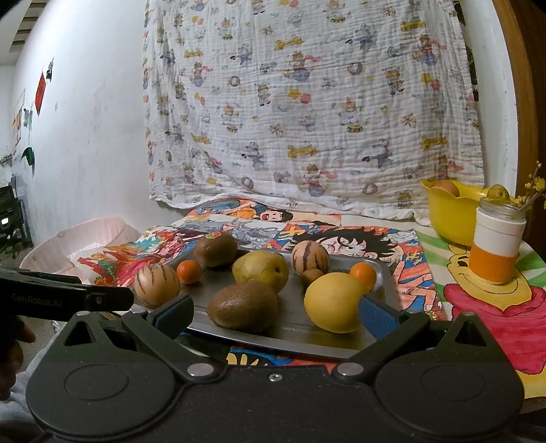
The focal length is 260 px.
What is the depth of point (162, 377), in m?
0.05
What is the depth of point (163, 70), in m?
0.67
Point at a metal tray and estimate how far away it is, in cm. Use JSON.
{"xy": [294, 334], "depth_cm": 22.3}
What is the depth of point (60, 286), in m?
0.12
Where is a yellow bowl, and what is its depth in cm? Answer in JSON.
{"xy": [452, 214], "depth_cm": 35.6}
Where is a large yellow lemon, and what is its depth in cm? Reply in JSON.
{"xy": [330, 302], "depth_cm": 20.4}
